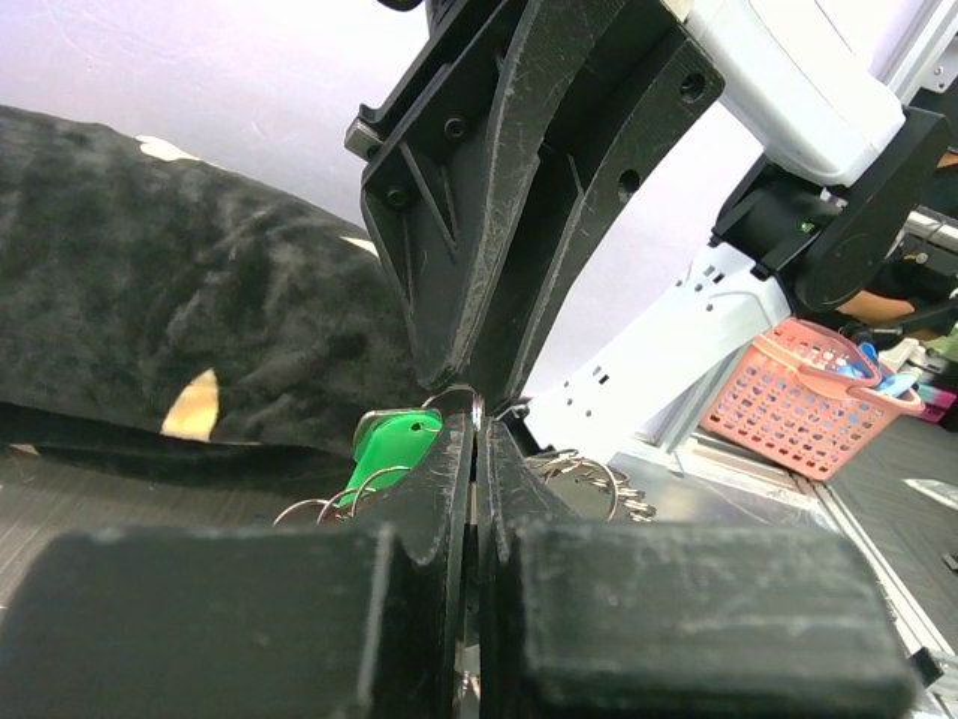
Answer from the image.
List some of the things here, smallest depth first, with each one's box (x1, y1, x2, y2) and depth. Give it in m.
green plastic tag: [337, 410, 442, 508]; 0.157 m
pink plastic basket: [702, 319, 924, 481]; 0.829 m

